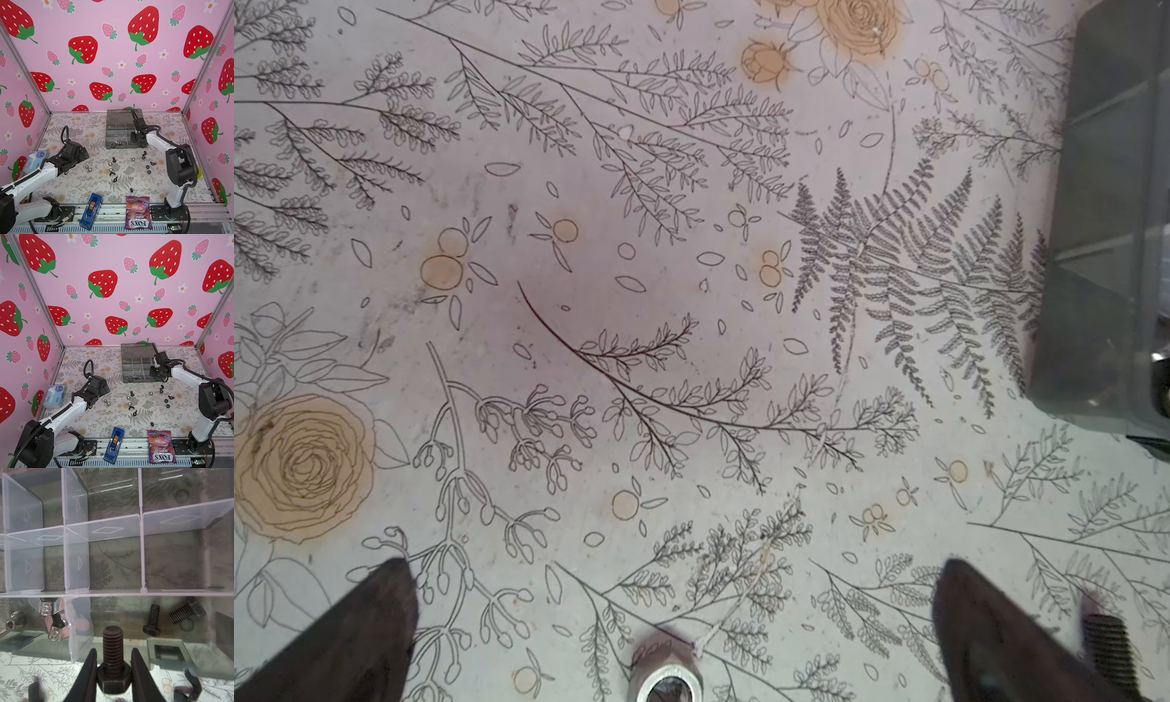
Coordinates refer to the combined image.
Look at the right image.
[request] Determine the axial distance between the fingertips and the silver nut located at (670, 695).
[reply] 1.5 in in the pointing direction.
